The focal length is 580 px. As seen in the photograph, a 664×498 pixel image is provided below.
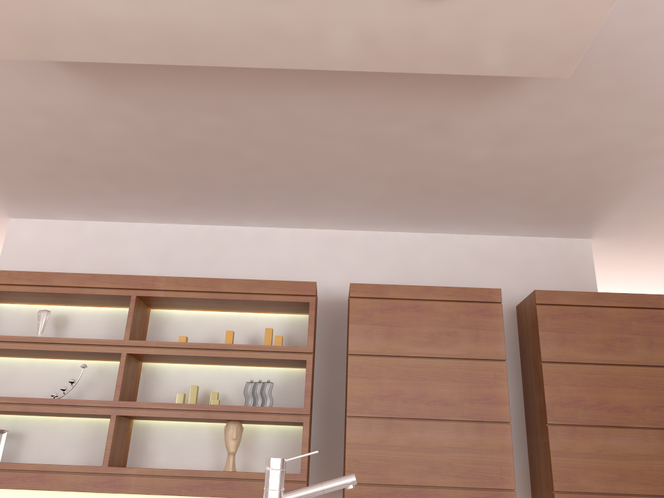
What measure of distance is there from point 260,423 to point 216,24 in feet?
7.40

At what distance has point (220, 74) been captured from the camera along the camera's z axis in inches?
96.0

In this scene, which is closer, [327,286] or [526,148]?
[526,148]

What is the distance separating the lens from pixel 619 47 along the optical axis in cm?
219

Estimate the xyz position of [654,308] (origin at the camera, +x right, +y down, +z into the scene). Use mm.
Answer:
(1908, 355, 3401)

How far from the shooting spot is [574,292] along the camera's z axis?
11.2ft

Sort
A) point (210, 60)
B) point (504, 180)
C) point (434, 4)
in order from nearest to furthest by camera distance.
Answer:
point (434, 4)
point (210, 60)
point (504, 180)

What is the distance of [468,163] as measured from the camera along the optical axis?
120 inches

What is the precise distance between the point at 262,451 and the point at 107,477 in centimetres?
85

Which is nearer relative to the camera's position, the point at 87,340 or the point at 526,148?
the point at 526,148

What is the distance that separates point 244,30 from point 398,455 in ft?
7.40

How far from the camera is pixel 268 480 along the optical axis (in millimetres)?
1214

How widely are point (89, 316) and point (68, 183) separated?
2.78 ft

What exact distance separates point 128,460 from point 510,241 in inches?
110

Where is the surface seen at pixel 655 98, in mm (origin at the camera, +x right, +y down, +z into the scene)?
(1398, -648, 2483)

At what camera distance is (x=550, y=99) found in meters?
2.51

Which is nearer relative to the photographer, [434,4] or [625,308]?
[434,4]

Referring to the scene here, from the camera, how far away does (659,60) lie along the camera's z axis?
2258 mm

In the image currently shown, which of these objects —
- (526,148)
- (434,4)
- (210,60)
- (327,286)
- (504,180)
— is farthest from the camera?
(327,286)

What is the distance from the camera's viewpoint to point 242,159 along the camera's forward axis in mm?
3096

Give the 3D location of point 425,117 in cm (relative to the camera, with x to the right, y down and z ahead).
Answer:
(43, -61, 267)

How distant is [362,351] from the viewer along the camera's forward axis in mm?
3279

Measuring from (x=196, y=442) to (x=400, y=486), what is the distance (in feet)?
3.98
